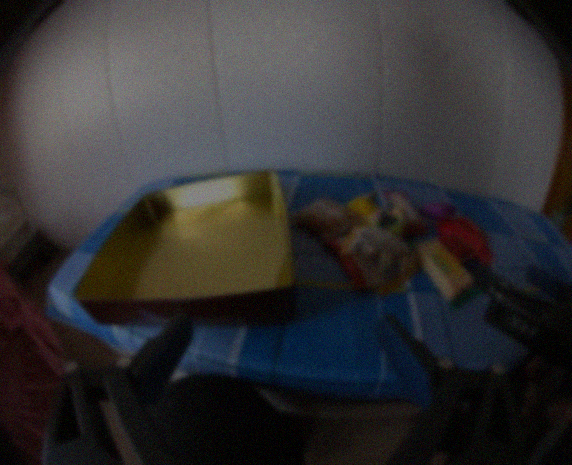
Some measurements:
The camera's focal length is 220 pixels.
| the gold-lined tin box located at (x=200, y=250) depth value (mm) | 297 |
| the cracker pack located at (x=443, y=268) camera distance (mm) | 211 |
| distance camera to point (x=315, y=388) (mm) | 156 |
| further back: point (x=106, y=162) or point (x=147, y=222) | point (x=106, y=162) |
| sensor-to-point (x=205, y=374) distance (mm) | 176 |
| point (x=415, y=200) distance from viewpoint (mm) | 371 |
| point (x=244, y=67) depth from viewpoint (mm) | 368 |
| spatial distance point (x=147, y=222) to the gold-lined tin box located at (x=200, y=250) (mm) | 178 |
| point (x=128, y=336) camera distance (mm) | 195 |
